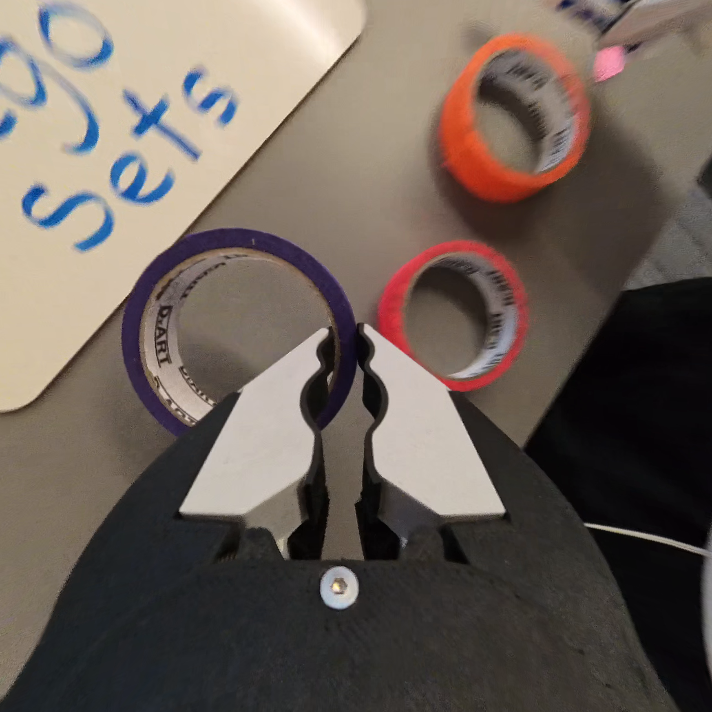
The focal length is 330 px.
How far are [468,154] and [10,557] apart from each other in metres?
0.347

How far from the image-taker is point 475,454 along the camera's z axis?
7.6 centimetres

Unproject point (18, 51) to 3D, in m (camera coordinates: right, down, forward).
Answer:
(-0.175, -0.157, 0.167)

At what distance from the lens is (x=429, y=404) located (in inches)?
3.58

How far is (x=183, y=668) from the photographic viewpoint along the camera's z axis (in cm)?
4.2

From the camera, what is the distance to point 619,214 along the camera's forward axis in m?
0.270

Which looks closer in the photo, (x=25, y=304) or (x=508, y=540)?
(x=508, y=540)

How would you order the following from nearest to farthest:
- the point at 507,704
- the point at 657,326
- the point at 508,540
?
the point at 507,704 < the point at 508,540 < the point at 657,326

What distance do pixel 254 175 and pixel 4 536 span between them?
23.9 cm

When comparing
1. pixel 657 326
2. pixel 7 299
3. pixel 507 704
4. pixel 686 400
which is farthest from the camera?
pixel 657 326

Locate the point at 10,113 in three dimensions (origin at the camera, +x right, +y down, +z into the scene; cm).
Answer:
(-17.8, -12.5, 16.6)

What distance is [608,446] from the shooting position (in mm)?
242

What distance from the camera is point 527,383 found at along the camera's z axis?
24.8 centimetres

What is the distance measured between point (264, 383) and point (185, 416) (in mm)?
65

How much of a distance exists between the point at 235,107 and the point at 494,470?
0.769 feet

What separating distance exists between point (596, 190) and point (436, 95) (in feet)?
0.481

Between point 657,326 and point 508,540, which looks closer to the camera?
point 508,540

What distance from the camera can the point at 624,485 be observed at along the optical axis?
0.742 feet

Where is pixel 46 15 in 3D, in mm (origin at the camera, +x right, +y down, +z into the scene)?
(-162, -178, 170)

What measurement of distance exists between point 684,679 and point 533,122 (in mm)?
357

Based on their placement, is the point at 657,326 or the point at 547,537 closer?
the point at 547,537

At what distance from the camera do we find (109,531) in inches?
2.38

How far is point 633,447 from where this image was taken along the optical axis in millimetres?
233
